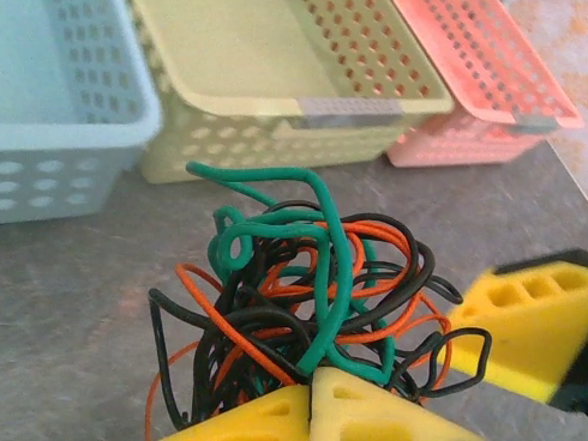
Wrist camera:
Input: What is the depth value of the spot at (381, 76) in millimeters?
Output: ~365mm
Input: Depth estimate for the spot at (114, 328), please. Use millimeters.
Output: ~223mm
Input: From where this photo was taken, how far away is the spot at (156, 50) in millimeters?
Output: ~207mm
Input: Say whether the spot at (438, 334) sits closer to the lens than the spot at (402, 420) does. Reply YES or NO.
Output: NO
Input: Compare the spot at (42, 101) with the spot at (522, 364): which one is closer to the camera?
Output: the spot at (522, 364)
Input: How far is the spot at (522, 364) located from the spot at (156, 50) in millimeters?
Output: ~195mm
